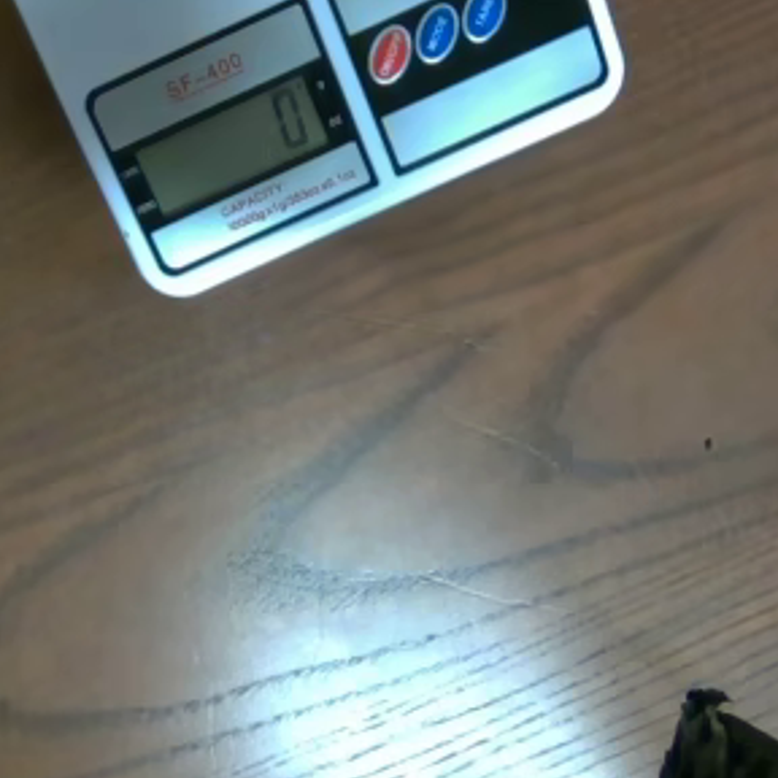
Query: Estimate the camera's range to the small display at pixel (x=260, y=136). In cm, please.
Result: Approximately 24.7 centimetres
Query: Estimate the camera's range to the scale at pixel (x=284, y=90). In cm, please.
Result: Approximately 24.5 centimetres
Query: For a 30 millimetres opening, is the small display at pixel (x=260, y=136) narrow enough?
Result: Yes
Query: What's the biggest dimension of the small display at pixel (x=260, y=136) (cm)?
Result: Approximately 5.1 centimetres
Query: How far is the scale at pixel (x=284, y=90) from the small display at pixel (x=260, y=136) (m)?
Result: Approximately 0.014 metres
